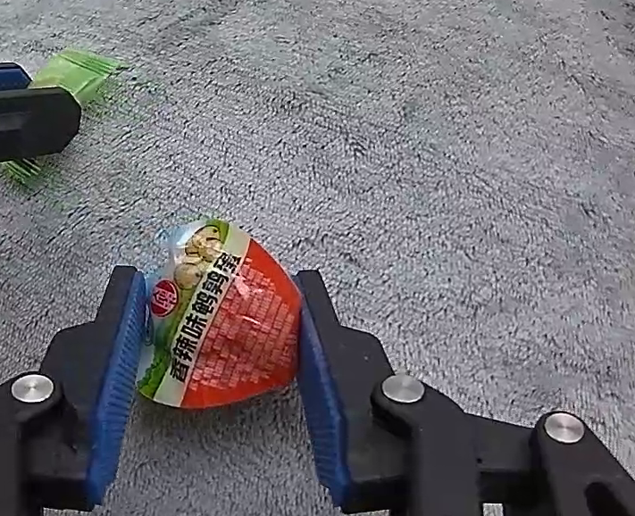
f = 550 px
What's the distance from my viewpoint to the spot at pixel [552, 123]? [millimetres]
144 millimetres.
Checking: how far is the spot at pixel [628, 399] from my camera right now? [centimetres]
12 centimetres.
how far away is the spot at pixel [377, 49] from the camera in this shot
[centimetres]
15 centimetres.
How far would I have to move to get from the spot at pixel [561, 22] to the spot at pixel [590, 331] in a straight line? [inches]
4 inches.
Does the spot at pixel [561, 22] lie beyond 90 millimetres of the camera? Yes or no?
Yes.
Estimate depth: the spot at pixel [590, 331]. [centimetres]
13 centimetres.
